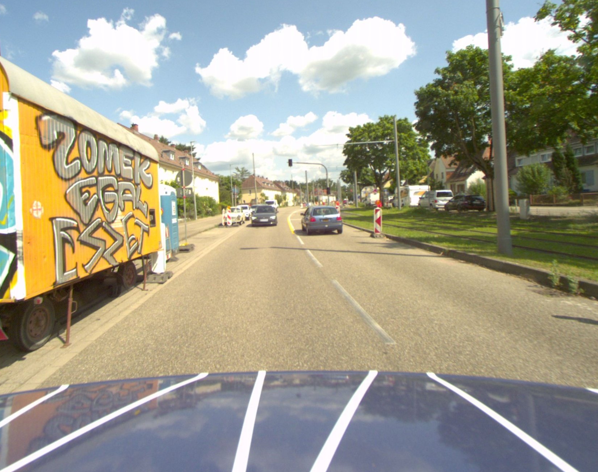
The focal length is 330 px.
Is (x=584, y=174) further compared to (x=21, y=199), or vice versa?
(x=584, y=174)

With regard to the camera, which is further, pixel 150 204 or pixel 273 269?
pixel 273 269

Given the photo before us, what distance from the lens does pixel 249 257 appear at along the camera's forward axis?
10605 millimetres

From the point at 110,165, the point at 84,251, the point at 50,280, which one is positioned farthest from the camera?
the point at 110,165

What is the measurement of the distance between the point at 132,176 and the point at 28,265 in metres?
2.77

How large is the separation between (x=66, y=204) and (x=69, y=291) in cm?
97

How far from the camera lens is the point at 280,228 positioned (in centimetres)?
2169

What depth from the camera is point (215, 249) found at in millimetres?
12536

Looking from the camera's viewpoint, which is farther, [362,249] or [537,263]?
[362,249]

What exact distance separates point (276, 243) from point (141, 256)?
903 centimetres

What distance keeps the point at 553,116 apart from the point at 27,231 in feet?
84.7

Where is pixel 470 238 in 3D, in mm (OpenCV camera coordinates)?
(6516, 32, 13599)

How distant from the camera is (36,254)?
9.62 feet

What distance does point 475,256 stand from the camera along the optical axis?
923cm

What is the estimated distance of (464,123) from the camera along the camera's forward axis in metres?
26.5

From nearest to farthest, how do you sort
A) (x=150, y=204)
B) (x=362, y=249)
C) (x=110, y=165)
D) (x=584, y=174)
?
1. (x=110, y=165)
2. (x=150, y=204)
3. (x=362, y=249)
4. (x=584, y=174)

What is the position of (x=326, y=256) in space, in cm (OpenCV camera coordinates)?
(81, 60, 1063)

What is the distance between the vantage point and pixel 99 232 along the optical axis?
162 inches

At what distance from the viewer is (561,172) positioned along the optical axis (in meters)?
31.9

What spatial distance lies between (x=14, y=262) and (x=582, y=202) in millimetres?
33616

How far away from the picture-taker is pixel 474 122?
27.9 m

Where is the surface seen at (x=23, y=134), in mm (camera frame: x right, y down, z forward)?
(-2563, -938, 2723)

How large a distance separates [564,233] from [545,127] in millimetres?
10758
